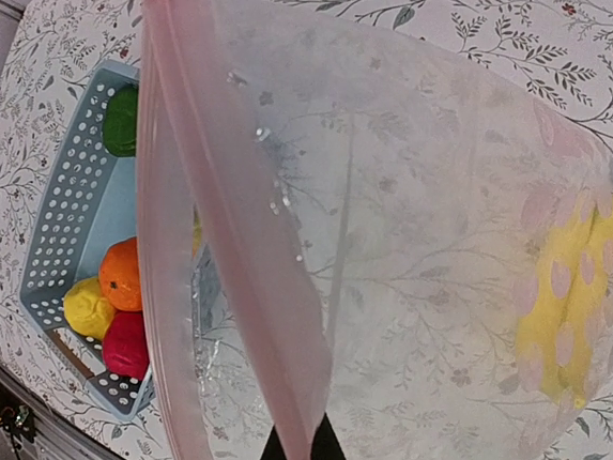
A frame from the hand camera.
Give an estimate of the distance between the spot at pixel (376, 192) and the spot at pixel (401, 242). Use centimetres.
4.8 cm
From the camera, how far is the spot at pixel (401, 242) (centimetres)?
30.3 cm
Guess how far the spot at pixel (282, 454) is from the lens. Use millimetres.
68 mm
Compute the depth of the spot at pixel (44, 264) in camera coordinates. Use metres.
0.345 m
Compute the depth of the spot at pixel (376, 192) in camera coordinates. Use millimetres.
309 mm
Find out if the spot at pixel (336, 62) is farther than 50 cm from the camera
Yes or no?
no
